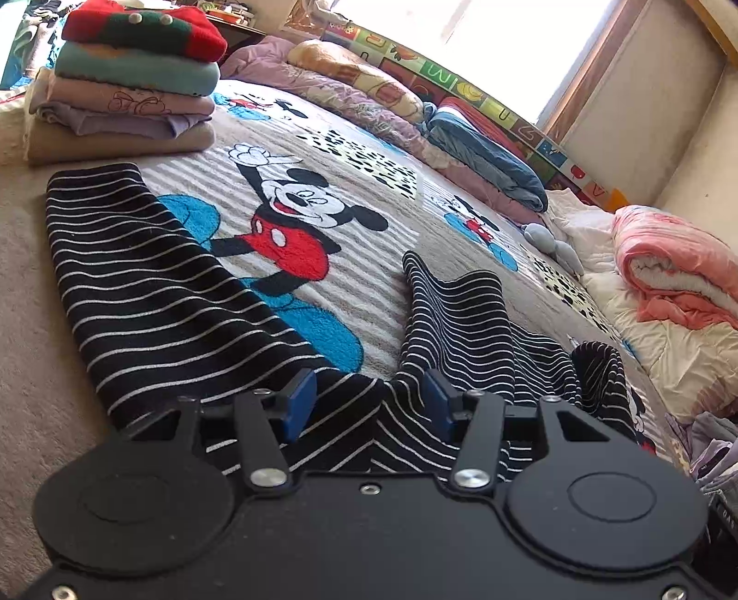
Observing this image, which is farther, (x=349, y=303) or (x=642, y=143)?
(x=642, y=143)

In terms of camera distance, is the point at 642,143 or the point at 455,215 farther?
the point at 642,143

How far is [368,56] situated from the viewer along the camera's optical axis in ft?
4.414

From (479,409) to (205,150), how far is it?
0.431 m

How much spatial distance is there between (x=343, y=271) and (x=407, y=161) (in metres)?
0.771

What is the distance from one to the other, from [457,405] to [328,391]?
0.304 feet

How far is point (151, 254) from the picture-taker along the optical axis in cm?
19.1

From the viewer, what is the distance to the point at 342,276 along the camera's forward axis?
0.299 m

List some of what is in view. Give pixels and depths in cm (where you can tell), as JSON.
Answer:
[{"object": "Mickey Mouse blanket", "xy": [295, 217], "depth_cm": 34.2}, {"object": "pink quilt", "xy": [678, 273]}, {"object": "grey soft toy", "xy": [554, 245], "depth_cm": 100.6}]

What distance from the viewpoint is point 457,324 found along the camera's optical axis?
324 millimetres

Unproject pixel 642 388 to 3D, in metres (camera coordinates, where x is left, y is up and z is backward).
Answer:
(-0.588, -0.197, -0.553)

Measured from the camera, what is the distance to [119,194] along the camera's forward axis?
0.667 ft

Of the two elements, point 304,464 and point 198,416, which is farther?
point 304,464

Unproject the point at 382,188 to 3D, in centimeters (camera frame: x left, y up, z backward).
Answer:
(-2.0, 18.7, -57.3)

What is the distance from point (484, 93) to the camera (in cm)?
136.2

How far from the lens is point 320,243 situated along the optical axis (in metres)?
0.324

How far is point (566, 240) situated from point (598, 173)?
70.4 cm

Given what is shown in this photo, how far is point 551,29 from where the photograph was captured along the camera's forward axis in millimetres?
1221
